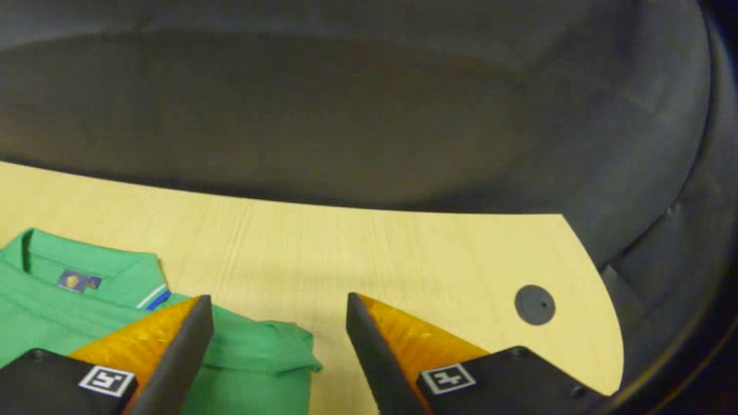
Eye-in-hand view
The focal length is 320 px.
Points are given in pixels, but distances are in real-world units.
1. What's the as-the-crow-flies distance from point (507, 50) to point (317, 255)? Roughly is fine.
about 26 cm
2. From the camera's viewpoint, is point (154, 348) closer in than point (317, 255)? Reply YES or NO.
YES
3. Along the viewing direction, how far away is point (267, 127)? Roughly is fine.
about 25 cm
